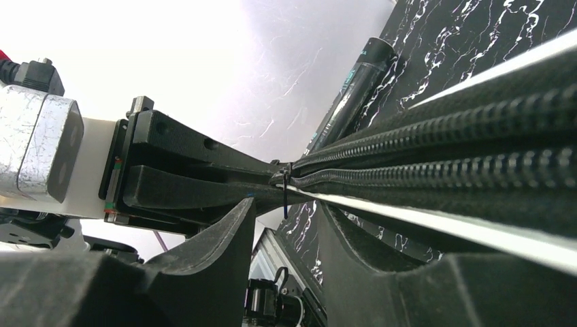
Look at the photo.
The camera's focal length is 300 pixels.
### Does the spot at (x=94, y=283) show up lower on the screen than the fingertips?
Yes

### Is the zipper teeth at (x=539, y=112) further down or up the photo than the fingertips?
Up

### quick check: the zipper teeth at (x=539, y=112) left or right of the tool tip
Right

